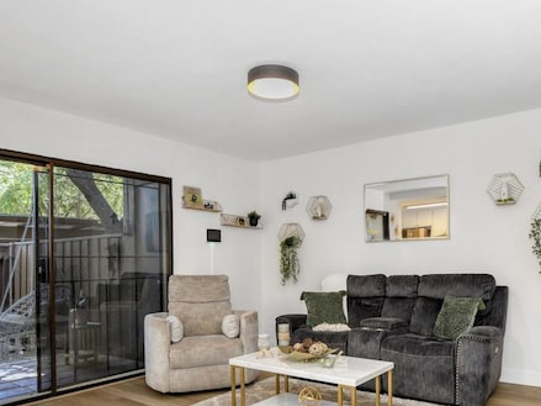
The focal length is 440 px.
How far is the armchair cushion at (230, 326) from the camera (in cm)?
403.9
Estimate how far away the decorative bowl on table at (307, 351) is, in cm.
286.1
